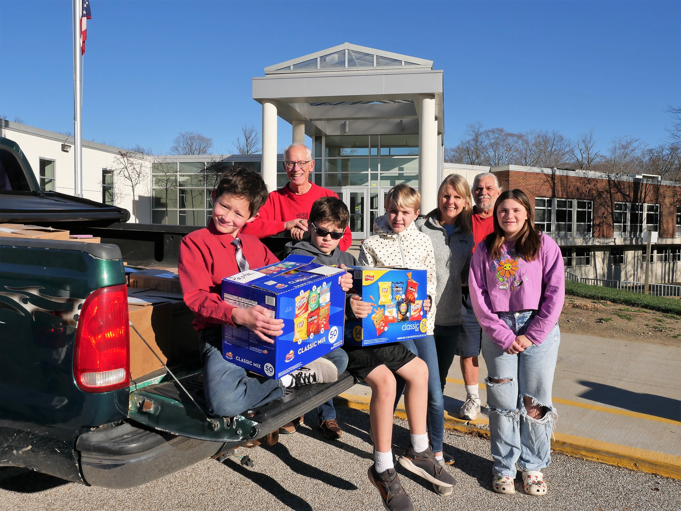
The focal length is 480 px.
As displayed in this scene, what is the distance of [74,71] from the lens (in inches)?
523

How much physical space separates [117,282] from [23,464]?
0.94 meters

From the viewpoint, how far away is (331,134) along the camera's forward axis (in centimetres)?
2248

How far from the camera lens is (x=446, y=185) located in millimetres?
3654

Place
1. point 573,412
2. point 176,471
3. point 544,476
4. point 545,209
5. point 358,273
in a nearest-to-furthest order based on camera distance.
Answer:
1. point 176,471
2. point 358,273
3. point 544,476
4. point 573,412
5. point 545,209

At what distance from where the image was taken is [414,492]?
3.04 meters

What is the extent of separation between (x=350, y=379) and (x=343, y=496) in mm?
793

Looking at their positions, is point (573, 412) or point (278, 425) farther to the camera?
point (573, 412)

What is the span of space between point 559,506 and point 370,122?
20341 millimetres

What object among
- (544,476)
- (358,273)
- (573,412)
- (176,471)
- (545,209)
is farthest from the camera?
(545,209)

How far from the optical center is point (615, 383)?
5.16m

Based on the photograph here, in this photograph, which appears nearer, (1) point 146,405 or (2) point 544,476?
(1) point 146,405

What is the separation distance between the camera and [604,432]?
3.79 meters

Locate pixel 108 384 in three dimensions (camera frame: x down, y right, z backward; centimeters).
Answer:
(55, -98, -204)

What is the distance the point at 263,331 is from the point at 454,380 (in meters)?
3.47

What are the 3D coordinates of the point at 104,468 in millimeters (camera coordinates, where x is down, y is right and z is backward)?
(871, -968, -1980)

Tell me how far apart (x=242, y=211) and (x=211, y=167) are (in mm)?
26938

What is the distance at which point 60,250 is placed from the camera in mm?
1993

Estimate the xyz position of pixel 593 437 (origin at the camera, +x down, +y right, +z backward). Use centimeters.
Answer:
(139, 194, -370)

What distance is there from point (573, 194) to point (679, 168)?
1563 centimetres

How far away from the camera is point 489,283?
10.3 feet

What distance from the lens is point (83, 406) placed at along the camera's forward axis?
2014 millimetres

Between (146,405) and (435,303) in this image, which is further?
(435,303)
